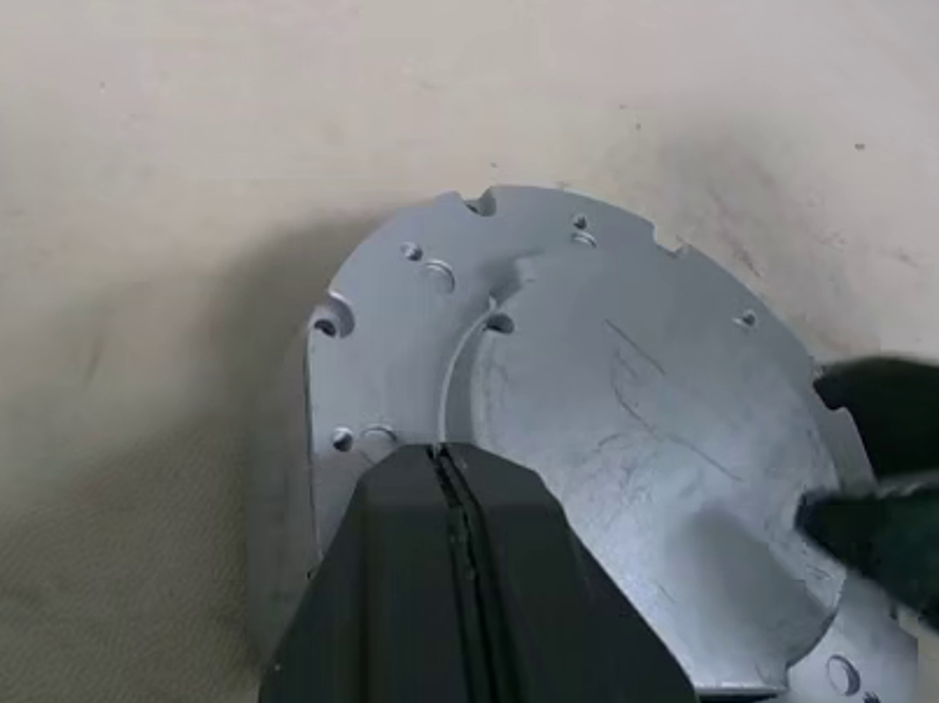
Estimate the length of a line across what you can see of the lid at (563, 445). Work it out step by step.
Physical size ≈ 9.5 cm
Opposite edges: (327, 289), (917, 678)
Size in pixels = √((917 - 327)² + (678 - 289)²) = 707 px
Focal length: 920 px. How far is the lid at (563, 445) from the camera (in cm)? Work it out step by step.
Depth = focal length × physical size / size in pixels = 920 × 9.5 / 707 = 12.4 cm
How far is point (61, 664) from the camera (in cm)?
11.7
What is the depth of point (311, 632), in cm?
6.6
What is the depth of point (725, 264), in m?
0.226
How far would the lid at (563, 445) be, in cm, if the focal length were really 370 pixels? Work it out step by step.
Depth = focal length × physical size / size in pixels = 370 × 9.5 / 707 = 5.0 cm
